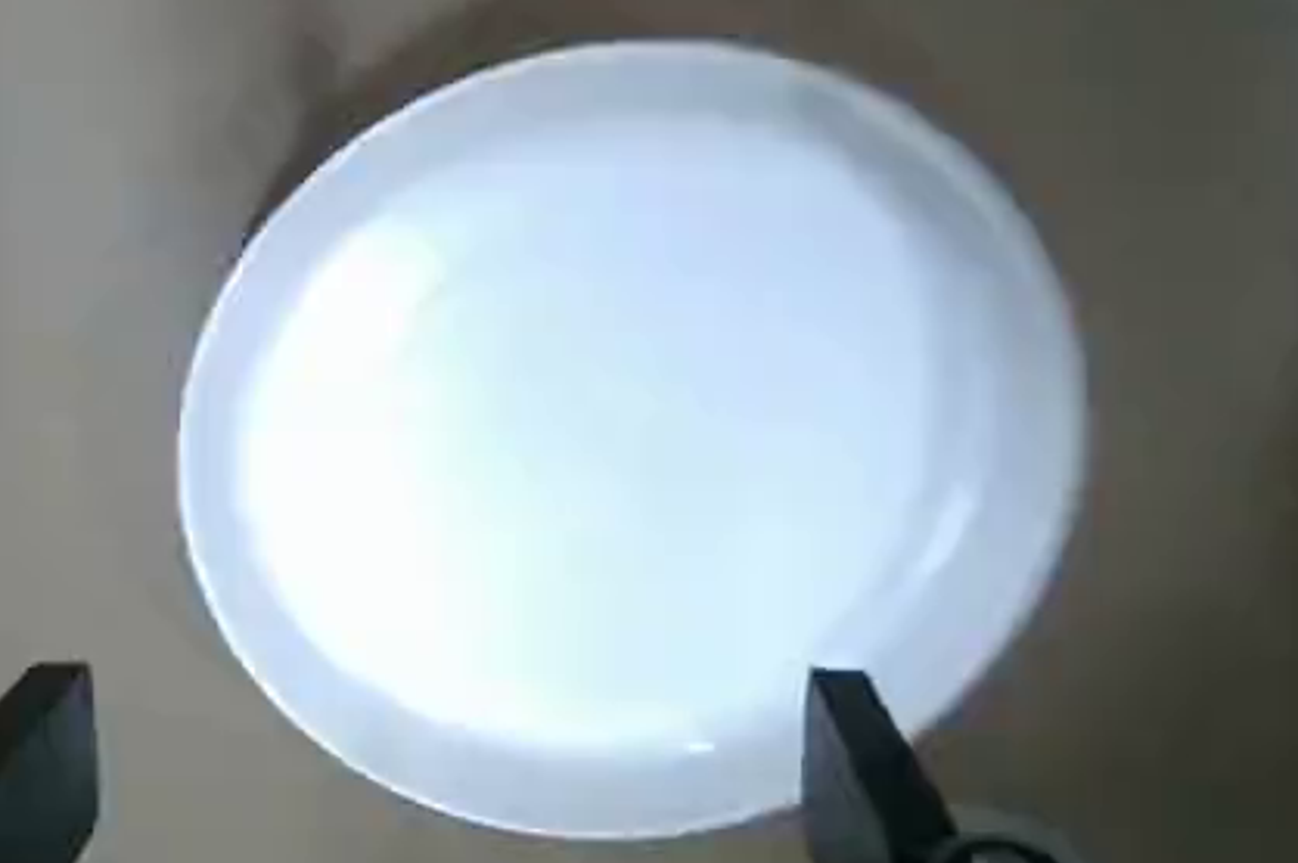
> Give the pixel coordinates of the pale plate.
(631, 439)
